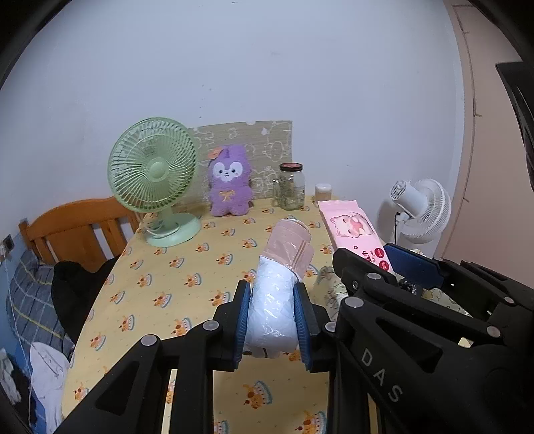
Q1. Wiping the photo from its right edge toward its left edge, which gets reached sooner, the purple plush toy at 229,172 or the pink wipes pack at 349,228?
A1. the pink wipes pack

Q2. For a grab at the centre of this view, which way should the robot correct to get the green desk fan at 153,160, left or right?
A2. left

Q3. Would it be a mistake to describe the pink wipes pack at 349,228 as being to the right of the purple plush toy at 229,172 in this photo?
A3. no

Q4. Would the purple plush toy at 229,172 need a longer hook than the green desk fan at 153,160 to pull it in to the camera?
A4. yes

